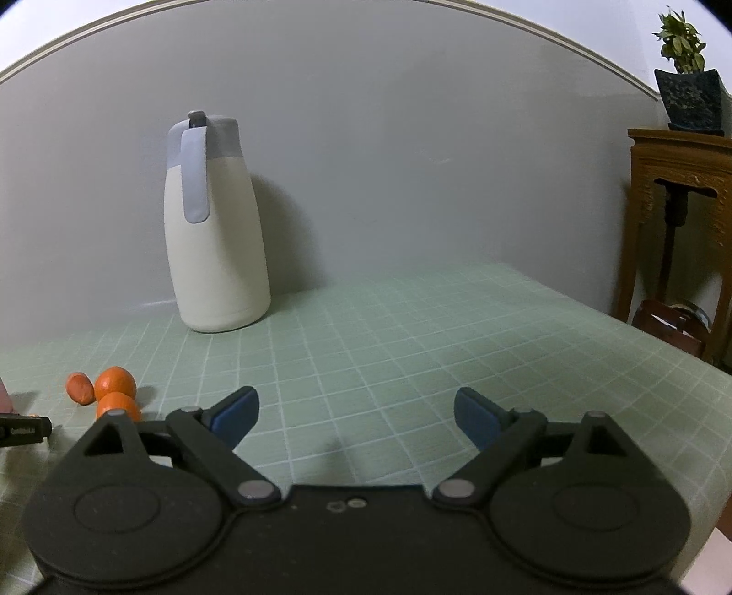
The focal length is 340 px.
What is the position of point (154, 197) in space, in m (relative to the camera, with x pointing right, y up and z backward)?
(-0.310, 0.174, -0.435)

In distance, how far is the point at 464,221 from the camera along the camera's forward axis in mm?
575

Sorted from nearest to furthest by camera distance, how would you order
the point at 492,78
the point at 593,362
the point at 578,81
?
the point at 593,362
the point at 492,78
the point at 578,81

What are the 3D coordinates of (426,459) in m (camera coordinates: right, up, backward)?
(0.043, -0.093, -0.197)

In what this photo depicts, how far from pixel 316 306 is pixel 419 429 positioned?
0.271 m

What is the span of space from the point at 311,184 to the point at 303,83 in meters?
0.168

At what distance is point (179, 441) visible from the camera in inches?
2.88

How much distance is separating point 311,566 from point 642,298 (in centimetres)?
102.1

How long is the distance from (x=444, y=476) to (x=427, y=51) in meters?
0.619

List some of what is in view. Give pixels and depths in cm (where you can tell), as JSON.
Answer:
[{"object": "potted plant", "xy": [686, 68]}, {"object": "reddish fruit", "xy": [78, 388], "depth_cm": 24.4}, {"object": "mandarin", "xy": [115, 382], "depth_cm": 23.3}, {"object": "grey lid", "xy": [224, 139], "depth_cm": 33.9}, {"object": "wooden stand", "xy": [681, 206]}]

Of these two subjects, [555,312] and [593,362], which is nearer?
[593,362]

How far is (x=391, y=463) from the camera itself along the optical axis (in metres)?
0.196

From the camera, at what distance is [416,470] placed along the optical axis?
189mm

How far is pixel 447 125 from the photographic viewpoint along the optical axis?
0.511 meters

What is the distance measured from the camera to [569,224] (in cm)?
64.4

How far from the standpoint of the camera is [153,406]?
0.257 metres

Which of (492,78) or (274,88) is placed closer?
(274,88)

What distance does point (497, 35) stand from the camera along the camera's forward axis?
0.466m
